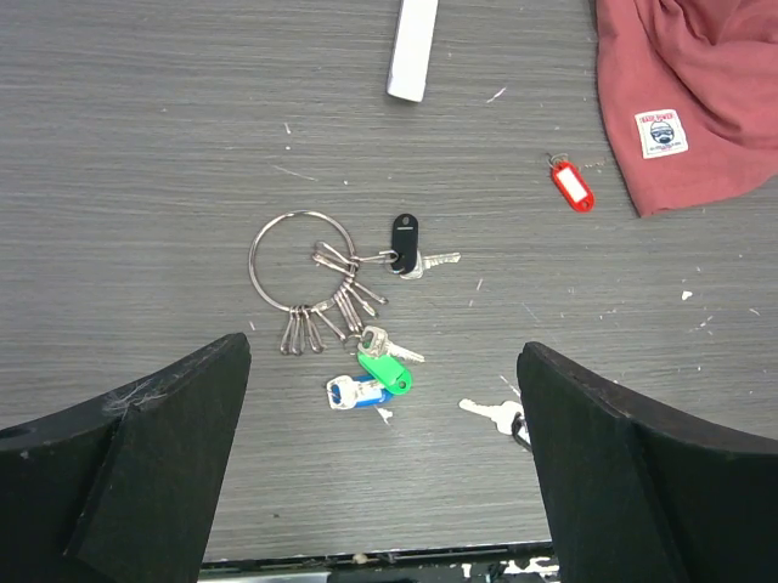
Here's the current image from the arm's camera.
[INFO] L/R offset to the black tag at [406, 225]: right: 0.015 m
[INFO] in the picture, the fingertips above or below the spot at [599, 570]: above
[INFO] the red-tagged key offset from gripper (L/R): right: 0.153 m
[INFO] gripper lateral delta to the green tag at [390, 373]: right: 0.003 m
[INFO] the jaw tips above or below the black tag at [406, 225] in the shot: below
